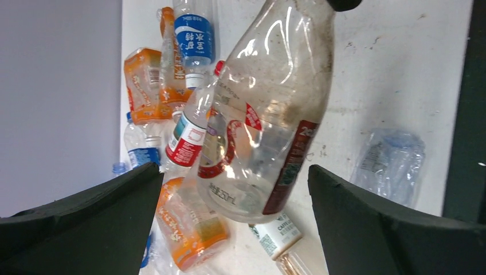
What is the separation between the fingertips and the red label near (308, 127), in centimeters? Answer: 5.4 centimeters
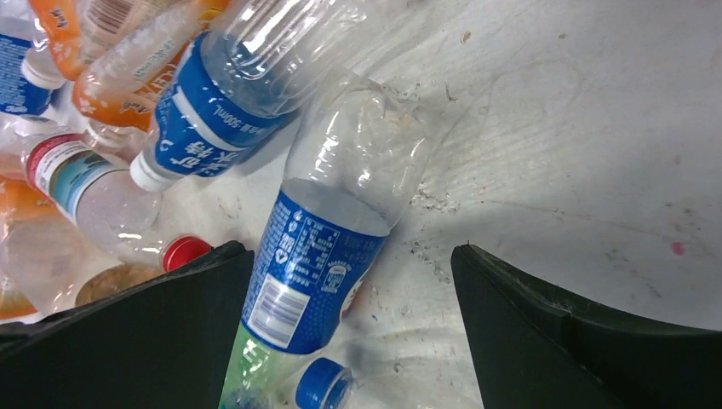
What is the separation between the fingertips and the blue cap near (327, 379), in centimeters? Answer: 9.4 centimeters
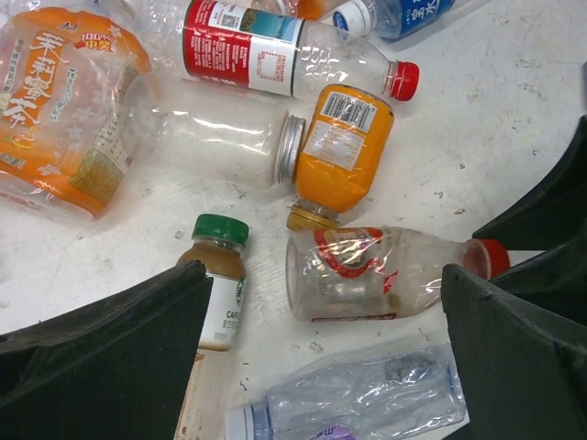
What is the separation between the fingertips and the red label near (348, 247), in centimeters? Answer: 9.1 centimeters
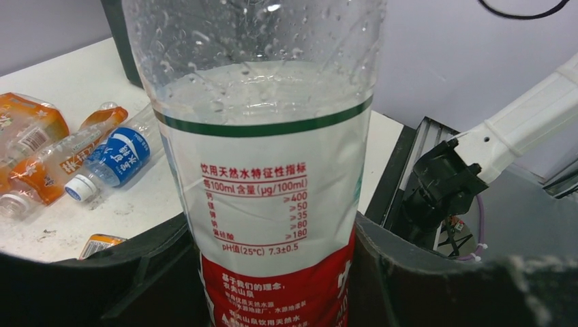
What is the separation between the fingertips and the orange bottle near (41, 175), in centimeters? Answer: 38.7 centimeters
